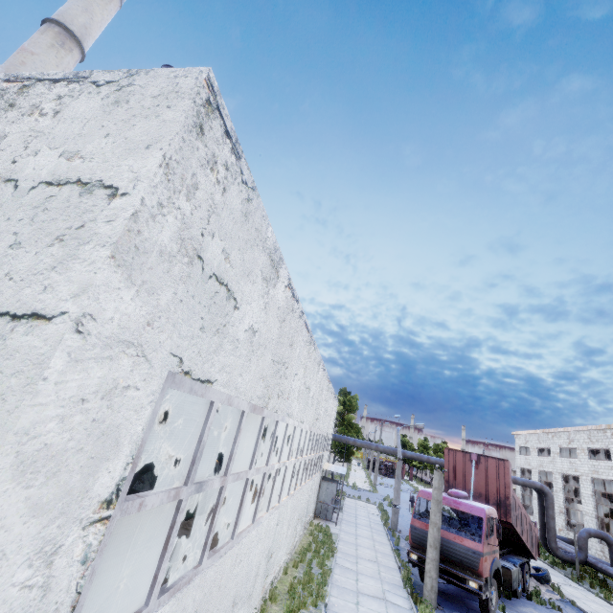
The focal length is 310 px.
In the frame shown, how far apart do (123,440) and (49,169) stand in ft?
8.14

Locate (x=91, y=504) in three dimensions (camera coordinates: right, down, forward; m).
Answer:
(-1.68, 1.54, 2.39)

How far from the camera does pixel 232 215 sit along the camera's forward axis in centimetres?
388

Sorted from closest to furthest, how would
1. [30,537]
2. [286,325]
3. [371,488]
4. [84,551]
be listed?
[30,537]
[84,551]
[286,325]
[371,488]

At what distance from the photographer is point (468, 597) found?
43.8 ft

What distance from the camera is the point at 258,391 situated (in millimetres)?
5812

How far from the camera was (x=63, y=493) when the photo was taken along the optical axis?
7.02ft

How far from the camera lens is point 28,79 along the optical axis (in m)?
3.48

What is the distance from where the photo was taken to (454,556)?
11969mm

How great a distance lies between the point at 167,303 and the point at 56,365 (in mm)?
1074

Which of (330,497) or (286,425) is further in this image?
(330,497)

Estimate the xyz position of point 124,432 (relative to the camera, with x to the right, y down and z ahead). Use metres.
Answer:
(-1.56, 1.07, 2.61)

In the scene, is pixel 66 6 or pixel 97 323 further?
pixel 66 6

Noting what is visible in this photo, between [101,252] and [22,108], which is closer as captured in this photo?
[101,252]

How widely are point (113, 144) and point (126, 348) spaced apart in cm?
183

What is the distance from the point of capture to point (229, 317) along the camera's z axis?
166 inches

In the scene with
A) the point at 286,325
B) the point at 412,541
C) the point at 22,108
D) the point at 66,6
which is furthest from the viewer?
the point at 66,6

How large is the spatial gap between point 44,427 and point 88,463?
0.55 meters

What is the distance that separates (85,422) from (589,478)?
135 ft

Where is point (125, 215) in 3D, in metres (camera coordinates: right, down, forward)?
(-1.39, -0.70, 2.36)

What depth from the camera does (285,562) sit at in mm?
11516

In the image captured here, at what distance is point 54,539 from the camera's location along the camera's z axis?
2.12 meters

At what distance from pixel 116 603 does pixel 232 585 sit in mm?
4081
